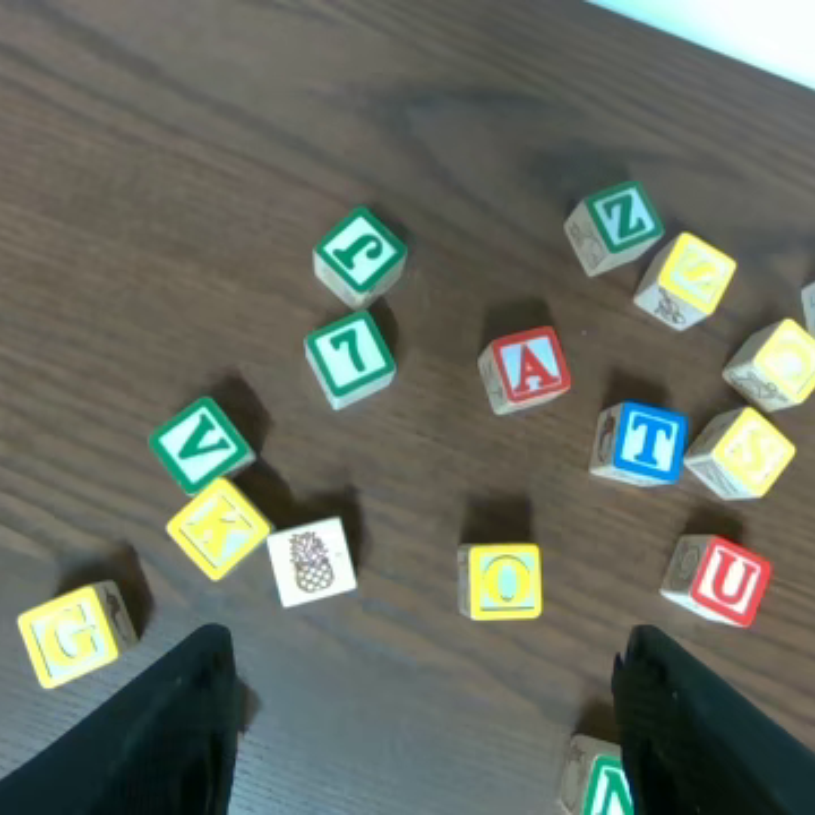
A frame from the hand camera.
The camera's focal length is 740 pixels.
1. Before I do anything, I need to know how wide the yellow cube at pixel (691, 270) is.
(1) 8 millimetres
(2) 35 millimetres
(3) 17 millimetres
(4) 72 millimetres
2
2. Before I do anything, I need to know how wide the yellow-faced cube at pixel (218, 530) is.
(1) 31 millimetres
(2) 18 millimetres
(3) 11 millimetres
1
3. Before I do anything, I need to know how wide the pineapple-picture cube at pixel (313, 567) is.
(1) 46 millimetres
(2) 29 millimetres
2
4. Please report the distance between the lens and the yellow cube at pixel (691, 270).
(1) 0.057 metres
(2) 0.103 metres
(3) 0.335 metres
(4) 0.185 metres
3
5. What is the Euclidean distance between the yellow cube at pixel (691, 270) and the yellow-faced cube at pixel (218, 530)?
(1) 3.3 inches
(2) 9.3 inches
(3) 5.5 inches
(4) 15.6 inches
2
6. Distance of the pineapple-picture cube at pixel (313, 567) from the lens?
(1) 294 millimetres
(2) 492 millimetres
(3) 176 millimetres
1
